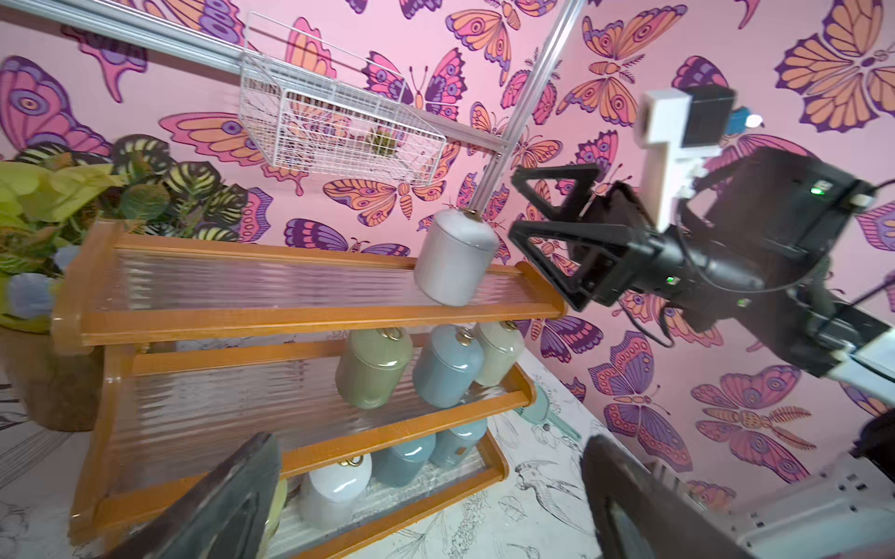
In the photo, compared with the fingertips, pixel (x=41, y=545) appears lower.
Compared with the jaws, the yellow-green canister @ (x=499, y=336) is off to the right.
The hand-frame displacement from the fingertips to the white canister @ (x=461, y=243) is 2.8 cm to the right, 2.3 cm down and 22.0 cm forward.
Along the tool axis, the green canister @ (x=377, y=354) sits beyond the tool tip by 19.9 cm.
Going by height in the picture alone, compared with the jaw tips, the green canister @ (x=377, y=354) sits higher.
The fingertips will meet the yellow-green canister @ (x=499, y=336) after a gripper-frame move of 9.3 cm to the right, 18.5 cm down and 29.5 cm forward.
